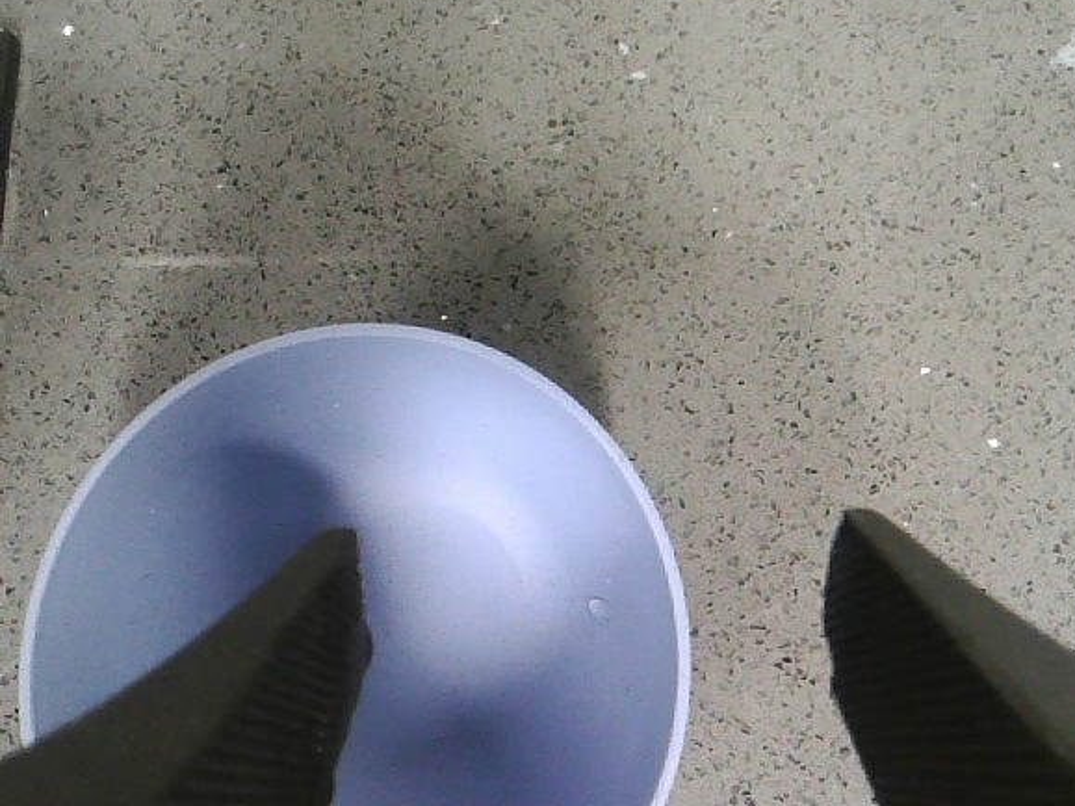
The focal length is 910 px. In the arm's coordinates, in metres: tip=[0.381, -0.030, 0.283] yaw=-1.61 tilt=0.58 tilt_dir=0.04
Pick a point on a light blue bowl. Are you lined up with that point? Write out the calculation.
Light blue bowl: at (526, 684)
Going straight down, the gripper lands at: (627, 567)
Error right in the image ≈ -0.030 m
Error up in the image ≈ -0.031 m
Image right, in the arm's axes = (cos(yaw), sin(yaw)) = (cos(-1.61), sin(-1.61)) = (-0.039, -0.999)
Image up, in the arm's axes = (-sin(yaw), cos(yaw)) = (0.999, -0.039)
Move = error right × image right + error up × image up = -0.030 × (-0.039, -0.999) + (-0.031) × (0.999, -0.039) = (-0.030, 0.031) m
New position = tip + move = (0.381, -0.030) + (-0.030, 0.031) = (0.351, 0.001) m
Length of the move = √((-0.030)² + 0.031²) = 0.043 m
Lined up (within 0.02 m)? 0.043 ≥ 0.02, so no
